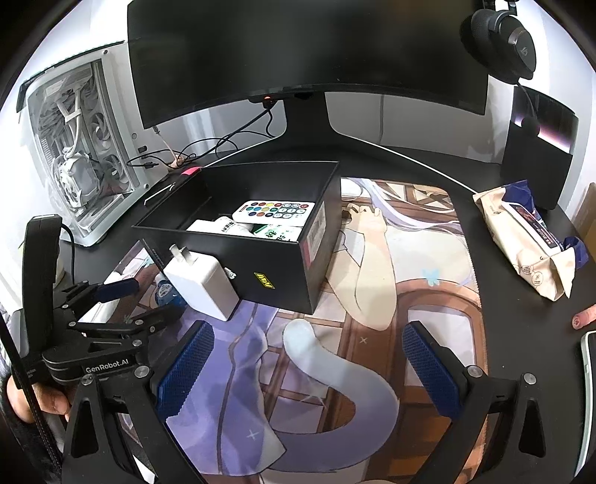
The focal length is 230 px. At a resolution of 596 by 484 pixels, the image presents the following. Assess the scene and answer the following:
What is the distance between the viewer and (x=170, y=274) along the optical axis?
0.148 metres

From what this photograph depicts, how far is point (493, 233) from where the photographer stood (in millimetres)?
196

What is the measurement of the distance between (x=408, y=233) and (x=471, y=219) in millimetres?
105

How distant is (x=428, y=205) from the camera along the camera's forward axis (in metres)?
0.257

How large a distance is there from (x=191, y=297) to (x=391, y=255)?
180 millimetres

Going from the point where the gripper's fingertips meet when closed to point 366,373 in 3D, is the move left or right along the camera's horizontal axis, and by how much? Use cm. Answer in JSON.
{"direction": "right", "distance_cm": 3.7}

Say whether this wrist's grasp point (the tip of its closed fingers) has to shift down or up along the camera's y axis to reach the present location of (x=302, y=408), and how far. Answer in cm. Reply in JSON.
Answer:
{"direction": "down", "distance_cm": 5.8}

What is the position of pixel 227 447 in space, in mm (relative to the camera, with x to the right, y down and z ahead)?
(-52, 122, 103)

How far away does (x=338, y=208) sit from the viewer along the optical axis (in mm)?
213

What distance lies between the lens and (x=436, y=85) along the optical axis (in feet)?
0.626

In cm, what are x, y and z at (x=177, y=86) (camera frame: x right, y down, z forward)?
(-22.7, -30.0, 26.2)

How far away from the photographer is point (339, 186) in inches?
8.14

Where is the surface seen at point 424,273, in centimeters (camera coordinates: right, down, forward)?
(10.4, 1.3, 18.6)

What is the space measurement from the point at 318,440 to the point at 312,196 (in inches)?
8.48

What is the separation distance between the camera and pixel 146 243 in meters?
0.180

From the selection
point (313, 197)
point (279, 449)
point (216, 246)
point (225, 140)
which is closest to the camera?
point (279, 449)

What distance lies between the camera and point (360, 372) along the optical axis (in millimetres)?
136

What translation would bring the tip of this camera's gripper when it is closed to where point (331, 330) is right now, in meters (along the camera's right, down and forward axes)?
(0.016, 0.015, 0.032)

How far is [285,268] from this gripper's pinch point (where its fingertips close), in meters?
0.036

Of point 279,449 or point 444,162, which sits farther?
point 444,162

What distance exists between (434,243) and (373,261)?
0.073m

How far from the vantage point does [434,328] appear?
14.9 centimetres

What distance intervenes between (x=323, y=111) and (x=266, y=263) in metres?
0.392

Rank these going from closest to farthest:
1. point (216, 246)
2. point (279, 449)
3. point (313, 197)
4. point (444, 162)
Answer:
point (279, 449), point (216, 246), point (313, 197), point (444, 162)

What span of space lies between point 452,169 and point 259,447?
465 millimetres

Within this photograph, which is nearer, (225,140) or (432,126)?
(432,126)

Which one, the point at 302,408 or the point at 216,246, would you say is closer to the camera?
the point at 302,408
